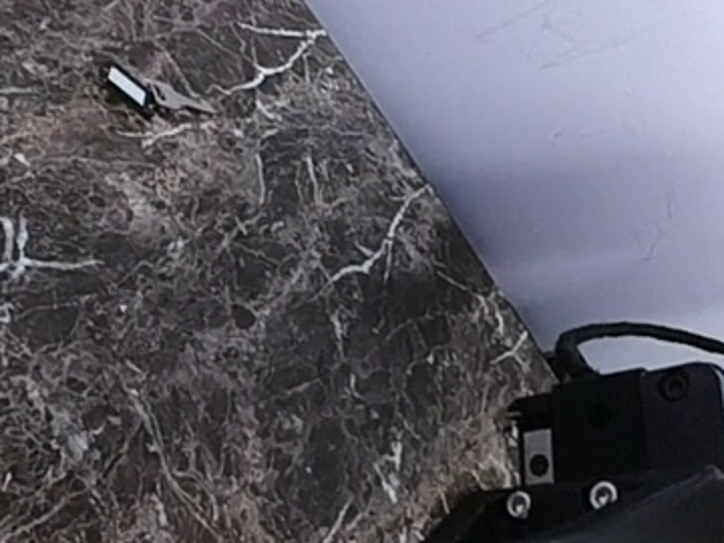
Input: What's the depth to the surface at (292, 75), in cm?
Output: 54.7
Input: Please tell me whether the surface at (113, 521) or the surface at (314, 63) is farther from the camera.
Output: surface at (314, 63)
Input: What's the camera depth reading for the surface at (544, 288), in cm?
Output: 69.5
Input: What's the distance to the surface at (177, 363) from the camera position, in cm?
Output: 34.8
